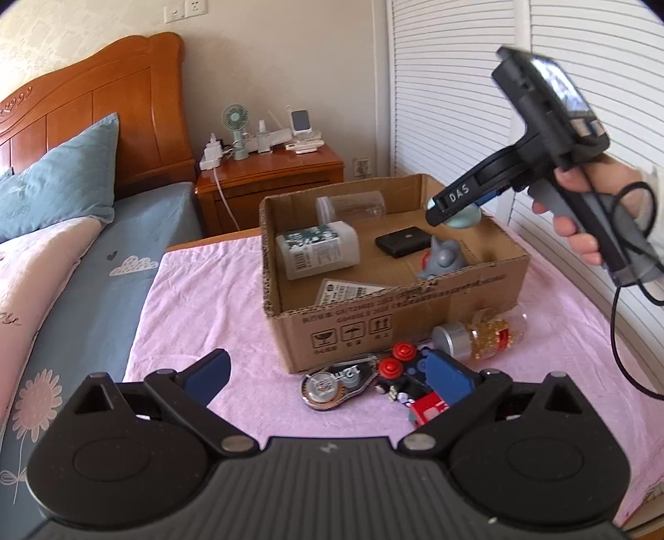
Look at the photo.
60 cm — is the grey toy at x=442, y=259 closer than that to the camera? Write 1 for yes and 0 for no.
1
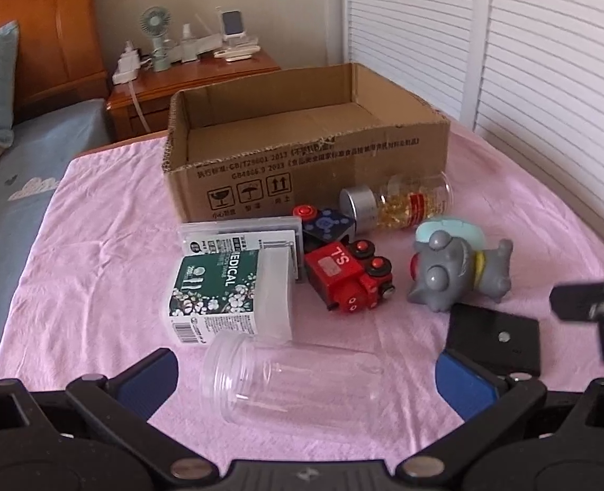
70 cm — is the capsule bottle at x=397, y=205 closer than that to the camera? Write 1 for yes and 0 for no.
1
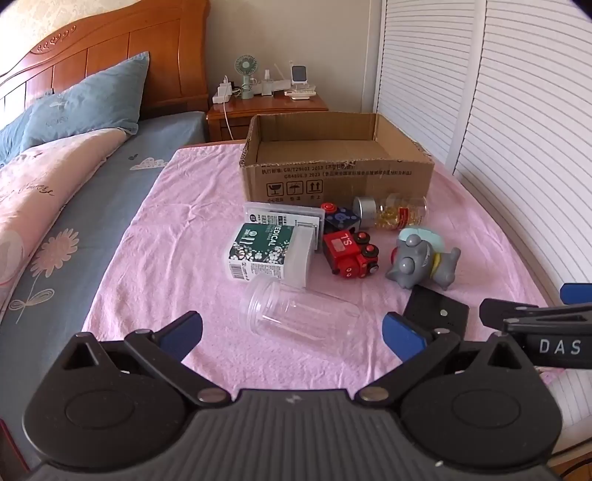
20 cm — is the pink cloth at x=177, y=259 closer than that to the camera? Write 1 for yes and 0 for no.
0
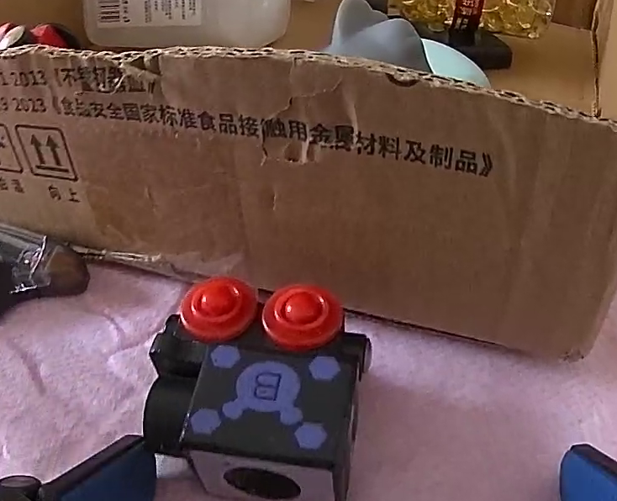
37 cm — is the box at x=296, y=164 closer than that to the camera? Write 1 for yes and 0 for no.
1
